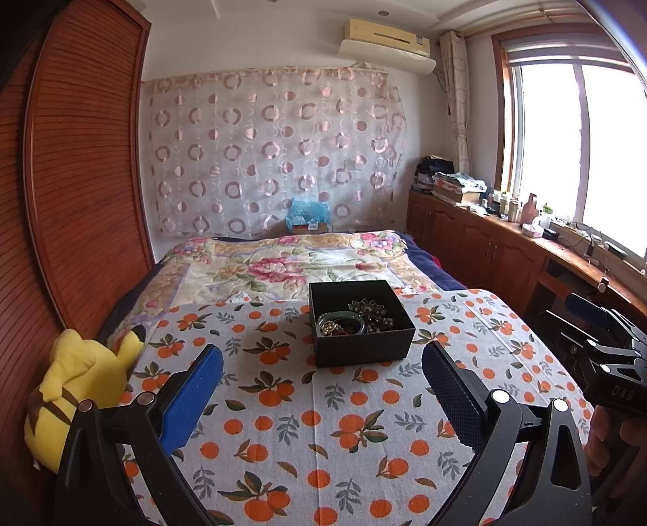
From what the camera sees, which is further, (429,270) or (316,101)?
(316,101)

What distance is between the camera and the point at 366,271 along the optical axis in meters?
1.174

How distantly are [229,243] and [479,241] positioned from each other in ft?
5.308

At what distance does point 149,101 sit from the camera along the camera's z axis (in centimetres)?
135.4

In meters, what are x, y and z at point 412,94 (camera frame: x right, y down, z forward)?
(0.846, -1.711, 1.787)

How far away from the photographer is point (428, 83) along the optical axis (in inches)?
68.46

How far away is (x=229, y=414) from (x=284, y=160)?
2.032 m

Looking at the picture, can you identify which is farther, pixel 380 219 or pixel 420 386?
pixel 380 219

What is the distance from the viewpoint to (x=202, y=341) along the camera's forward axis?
34.0 cm

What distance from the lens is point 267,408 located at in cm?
25.2

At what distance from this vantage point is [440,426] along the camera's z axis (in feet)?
0.735

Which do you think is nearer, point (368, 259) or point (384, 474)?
point (384, 474)

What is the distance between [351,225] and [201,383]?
7.407ft

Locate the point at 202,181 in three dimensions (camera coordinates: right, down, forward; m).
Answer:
(-1.025, -0.799, 1.828)

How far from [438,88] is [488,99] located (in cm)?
61.2

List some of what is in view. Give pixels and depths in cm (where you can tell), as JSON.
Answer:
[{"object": "window", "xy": [574, 134]}, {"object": "orange-print cloth", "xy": [316, 424], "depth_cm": 23.7}, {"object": "floral quilt", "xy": [282, 263], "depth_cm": 124.9}, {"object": "air conditioner", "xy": [385, 41]}, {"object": "slatted wooden wardrobe", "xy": [81, 182]}, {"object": "yellow plush toy", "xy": [77, 388]}]

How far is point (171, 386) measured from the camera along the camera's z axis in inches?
2.82

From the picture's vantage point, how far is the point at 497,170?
5.039 ft
